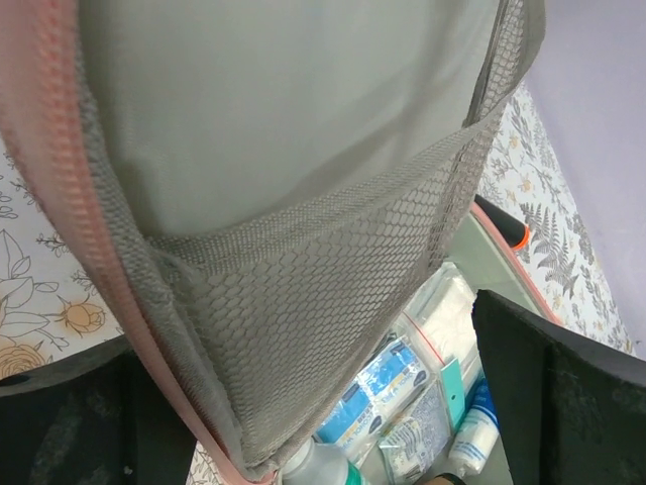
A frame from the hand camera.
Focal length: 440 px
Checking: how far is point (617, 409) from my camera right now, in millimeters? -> Depth: 66 mm.
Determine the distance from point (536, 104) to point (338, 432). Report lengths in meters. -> Just about 0.535 m.
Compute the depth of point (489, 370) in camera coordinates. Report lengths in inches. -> About 5.1 in from the camera.
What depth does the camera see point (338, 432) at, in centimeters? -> Close to 30.3 cm.
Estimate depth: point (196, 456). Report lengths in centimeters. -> About 26.8 cm.
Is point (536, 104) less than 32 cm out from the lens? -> No
